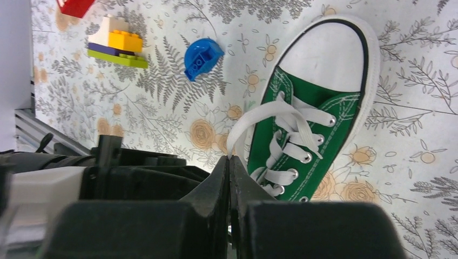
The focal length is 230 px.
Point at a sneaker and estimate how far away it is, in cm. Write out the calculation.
Location: (309, 116)
Endpoints: (270, 76), (356, 134)
Size in the image = sqrt((356 - 270)^2 + (134 - 76)^2) = 104 px
Actual size: about 8.9 cm
Distance from the camera = focal length * actual size / size in the image = 230 * 8.9 / 104 = 19.7 cm
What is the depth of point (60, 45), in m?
0.442
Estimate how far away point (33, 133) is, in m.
0.553
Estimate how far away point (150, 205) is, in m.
0.034
